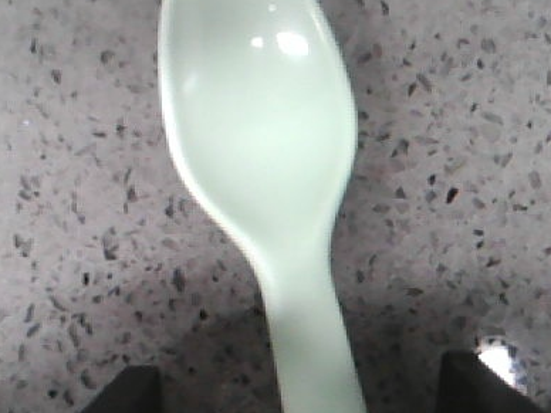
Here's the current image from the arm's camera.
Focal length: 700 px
Prompt: What's the distance from my viewpoint to the spot at pixel (6, 57)?
Response: 4.7 in.

Prompt: Could you check if the spot at pixel (521, 310) is closer to the camera than 2 in? (Y/N)
Response: N.

Prompt: How far is it from the spot at pixel (521, 310) over to the spot at pixel (94, 195)?
Response: Straight line: 2.9 in.

Prompt: The spot at pixel (273, 9) is less than 10 in from camera, true? (Y/N)
Response: Y.

Prompt: Tell me the distance from the viewpoint to the spot at pixel (94, 195).
Response: Approximately 4.7 in.

Prompt: From the camera, how far is the spot at pixel (536, 249)?
Response: Close to 4.6 in.

Prompt: What's the depth of the spot at pixel (466, 259) in this frame?
Response: The camera is 4.6 in from the spot at pixel (466, 259).

